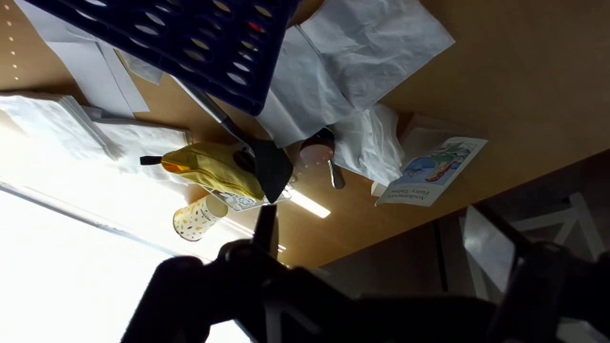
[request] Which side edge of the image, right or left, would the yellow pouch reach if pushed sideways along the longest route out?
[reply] Right
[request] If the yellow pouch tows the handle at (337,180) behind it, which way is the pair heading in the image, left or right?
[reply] Left
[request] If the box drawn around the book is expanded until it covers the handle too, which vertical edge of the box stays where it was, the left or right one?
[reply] Right
